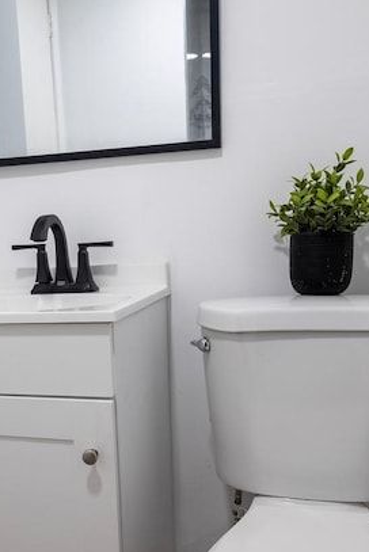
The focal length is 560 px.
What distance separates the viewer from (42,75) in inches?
54.0

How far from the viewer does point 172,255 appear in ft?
4.37

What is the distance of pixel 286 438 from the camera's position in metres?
1.06

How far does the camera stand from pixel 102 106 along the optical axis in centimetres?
134

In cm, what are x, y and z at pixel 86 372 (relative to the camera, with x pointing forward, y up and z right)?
(92, -16, -17)

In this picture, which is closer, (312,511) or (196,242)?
(312,511)

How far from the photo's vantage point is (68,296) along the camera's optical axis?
1.24m

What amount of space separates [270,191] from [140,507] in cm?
73

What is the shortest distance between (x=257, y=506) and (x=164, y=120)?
2.79ft

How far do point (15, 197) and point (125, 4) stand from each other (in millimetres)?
499

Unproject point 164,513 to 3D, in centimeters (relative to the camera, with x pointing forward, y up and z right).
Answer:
(127, -57, -5)

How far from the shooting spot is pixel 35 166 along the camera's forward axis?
4.49ft

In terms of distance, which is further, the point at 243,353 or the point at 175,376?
the point at 175,376

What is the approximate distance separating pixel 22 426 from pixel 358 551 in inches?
23.1

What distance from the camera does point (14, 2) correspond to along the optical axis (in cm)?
137

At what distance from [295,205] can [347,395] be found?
1.26 feet

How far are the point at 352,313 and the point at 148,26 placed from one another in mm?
779

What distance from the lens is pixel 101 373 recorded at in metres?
0.91

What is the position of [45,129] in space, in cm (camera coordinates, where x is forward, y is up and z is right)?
(136, 34, -34)

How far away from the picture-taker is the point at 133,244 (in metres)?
1.34

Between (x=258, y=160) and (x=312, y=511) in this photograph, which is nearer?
(x=312, y=511)
